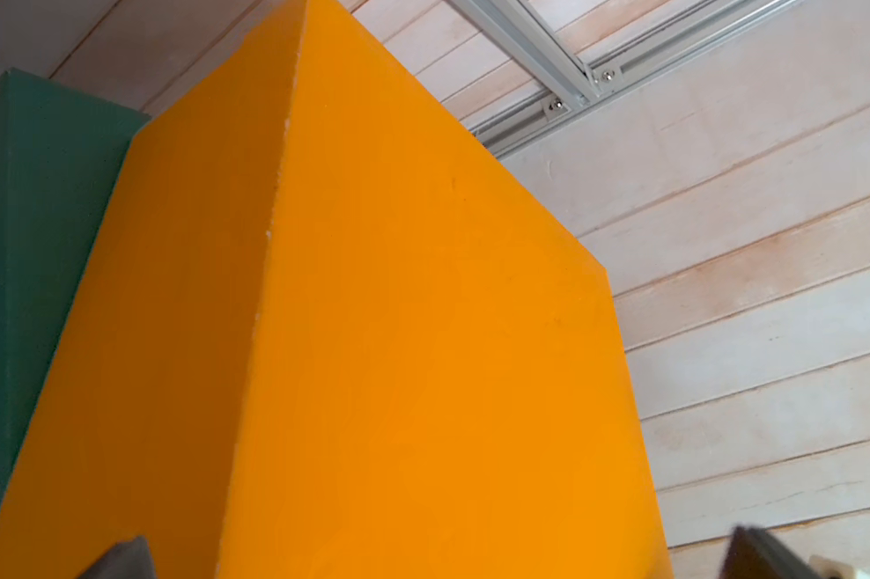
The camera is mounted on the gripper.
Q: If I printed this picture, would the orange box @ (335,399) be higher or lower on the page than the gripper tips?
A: In the picture, the orange box @ (335,399) appears higher than the gripper tips.
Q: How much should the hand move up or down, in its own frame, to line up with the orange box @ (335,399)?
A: You'd move 2.3 cm down.
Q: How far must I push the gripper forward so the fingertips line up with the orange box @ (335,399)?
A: Roughly 5.9 cm ahead of the tips.
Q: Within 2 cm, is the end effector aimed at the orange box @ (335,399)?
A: No.
